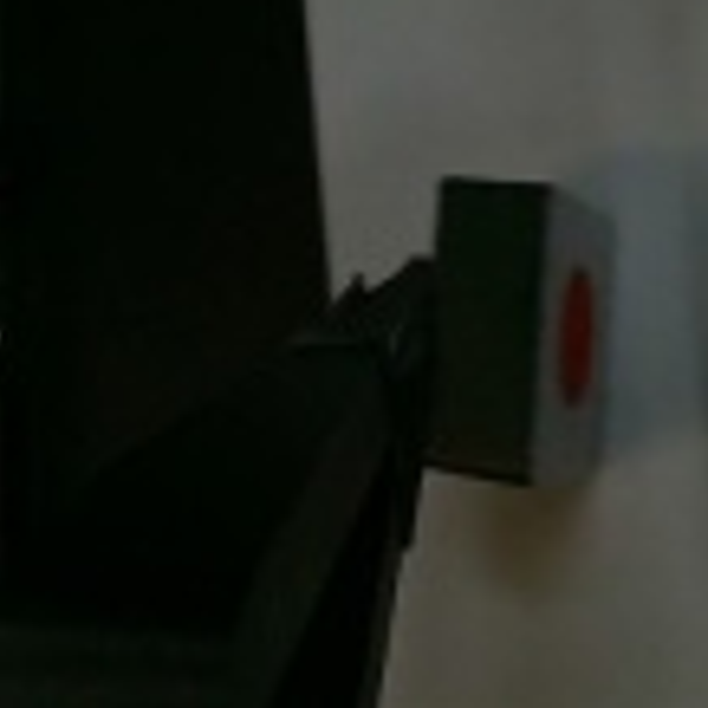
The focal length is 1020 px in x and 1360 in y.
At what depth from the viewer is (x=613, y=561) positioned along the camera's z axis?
0.187 meters

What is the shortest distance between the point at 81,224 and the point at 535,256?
131 millimetres

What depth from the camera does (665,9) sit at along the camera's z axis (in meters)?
0.180

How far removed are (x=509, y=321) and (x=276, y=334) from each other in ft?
0.244

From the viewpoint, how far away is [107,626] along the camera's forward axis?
0.258 feet

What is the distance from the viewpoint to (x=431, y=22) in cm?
20.5

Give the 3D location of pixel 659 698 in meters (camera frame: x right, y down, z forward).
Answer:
(0.055, 0.046, 0.183)

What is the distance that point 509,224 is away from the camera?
0.531ft

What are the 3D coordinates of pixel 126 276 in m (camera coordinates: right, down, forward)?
(-0.052, -0.014, 0.245)

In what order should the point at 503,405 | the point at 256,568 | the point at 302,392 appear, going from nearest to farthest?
the point at 256,568, the point at 302,392, the point at 503,405

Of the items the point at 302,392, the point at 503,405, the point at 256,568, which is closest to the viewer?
the point at 256,568

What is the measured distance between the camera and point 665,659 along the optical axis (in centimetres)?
18.2

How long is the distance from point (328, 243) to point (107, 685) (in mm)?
144

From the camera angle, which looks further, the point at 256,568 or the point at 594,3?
the point at 594,3

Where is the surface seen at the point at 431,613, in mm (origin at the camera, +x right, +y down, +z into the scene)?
(16, 38, 206)

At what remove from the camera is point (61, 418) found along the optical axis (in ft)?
0.835

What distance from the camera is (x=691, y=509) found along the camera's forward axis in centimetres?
17.9

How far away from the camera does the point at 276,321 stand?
22.4cm

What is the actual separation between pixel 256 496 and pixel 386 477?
0.037 metres

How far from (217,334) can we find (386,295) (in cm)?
10.7

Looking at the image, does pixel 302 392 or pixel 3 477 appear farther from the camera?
pixel 3 477

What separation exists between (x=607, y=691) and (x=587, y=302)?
0.180ft
